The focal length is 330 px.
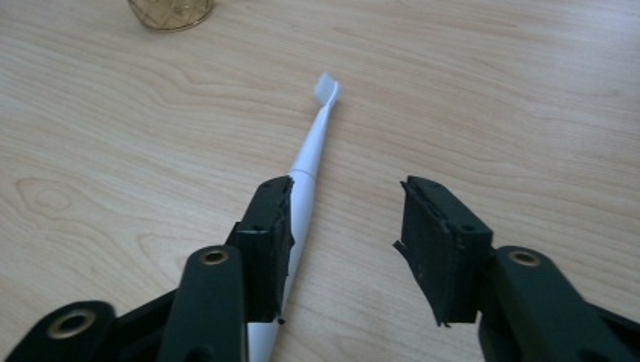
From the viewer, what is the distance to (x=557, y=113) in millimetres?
216

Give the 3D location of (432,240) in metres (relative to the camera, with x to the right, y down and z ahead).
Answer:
(0.028, 0.015, 0.082)

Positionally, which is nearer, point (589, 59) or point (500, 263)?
point (500, 263)

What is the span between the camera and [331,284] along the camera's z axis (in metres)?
0.160

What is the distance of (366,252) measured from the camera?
16.8cm

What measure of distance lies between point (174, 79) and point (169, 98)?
0.022m

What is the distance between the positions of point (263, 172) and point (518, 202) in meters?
0.146

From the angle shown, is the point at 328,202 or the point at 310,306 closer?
the point at 310,306

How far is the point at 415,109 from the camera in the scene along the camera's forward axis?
22.4 centimetres

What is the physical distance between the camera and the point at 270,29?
0.286 meters

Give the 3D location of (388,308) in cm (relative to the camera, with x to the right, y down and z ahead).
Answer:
(3.2, 6.0, 15.2)

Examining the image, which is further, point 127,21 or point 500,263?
point 127,21

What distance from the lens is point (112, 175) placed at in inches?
7.99

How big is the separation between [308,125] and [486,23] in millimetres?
189

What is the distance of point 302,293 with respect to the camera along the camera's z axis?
0.158 m

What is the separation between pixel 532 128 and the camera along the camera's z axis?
0.210m

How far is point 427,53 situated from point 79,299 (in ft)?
0.907
